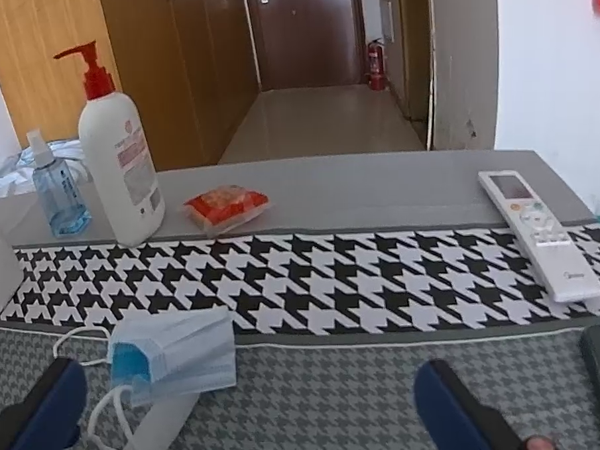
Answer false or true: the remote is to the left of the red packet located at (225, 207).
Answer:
false
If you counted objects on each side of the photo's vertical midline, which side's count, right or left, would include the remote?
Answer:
right
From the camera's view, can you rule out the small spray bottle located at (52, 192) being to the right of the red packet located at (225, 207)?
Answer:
yes
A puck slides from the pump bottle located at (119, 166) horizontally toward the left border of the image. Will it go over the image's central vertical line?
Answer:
no
